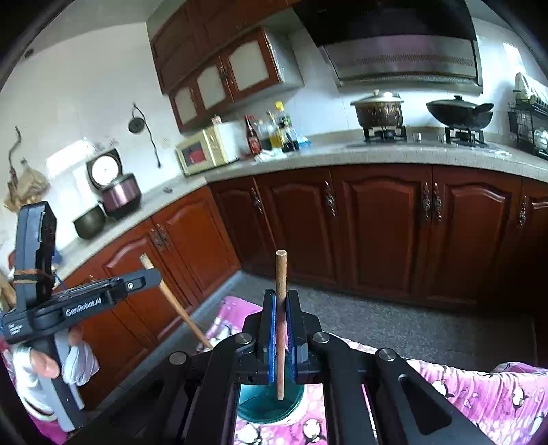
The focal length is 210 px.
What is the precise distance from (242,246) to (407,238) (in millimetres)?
1008

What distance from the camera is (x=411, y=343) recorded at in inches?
30.25

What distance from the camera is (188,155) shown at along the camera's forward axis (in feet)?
4.74

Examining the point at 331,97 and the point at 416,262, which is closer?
the point at 416,262

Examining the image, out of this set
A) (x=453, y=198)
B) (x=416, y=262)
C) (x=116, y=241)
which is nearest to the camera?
(x=453, y=198)

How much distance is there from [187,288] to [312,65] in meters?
1.60

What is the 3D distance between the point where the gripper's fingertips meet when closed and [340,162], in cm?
72.0

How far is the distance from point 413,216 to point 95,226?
1.53m

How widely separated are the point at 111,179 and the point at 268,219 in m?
1.09

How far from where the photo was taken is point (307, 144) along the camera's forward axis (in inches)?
44.08

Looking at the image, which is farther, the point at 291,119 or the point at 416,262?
the point at 291,119

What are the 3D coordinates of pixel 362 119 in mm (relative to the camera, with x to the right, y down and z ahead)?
(378, -546, 759)

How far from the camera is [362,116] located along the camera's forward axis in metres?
0.74

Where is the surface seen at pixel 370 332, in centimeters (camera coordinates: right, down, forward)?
(46.5, 44.4, 90.7)

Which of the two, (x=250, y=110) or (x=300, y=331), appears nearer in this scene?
(x=300, y=331)

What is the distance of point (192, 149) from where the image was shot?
4.535ft

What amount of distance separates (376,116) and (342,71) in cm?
46.1

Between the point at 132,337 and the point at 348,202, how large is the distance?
1.31 meters

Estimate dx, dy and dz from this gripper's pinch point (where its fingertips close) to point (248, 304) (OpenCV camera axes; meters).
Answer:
(-0.070, 0.114, 0.375)

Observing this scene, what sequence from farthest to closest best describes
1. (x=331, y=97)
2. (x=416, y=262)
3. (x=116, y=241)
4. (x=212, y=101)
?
(x=212, y=101) > (x=331, y=97) > (x=116, y=241) > (x=416, y=262)

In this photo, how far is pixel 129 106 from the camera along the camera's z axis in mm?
1082

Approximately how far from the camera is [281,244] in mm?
1183

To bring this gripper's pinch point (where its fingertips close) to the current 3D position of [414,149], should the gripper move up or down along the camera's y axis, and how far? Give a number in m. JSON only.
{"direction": "up", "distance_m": 0.351}

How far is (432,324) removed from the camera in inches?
31.03

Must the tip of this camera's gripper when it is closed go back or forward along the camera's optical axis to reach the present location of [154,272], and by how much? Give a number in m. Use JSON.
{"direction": "forward", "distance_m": 0.057}

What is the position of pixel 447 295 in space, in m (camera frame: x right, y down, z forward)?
(0.807, 0.248, 0.728)

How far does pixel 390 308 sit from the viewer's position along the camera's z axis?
0.98 meters
